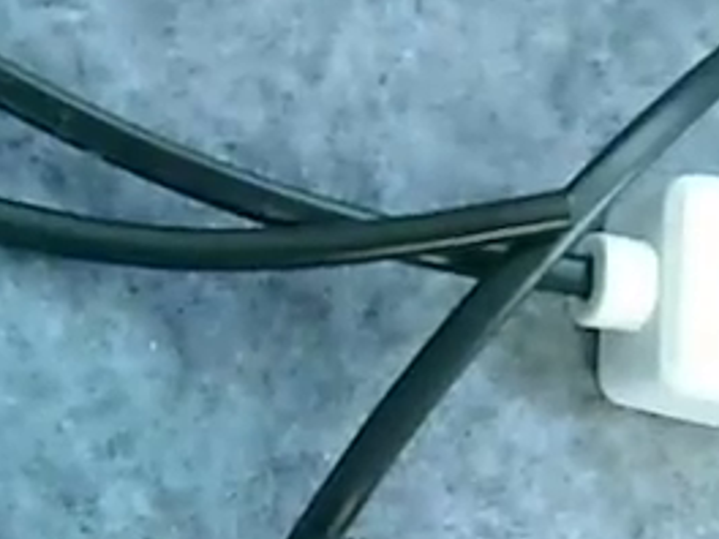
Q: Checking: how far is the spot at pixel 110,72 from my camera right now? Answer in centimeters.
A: 14.0cm
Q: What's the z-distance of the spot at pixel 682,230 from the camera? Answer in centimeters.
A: 14.5cm
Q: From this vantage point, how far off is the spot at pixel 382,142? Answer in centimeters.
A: 15.2cm
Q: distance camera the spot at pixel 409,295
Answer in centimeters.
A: 15.0cm
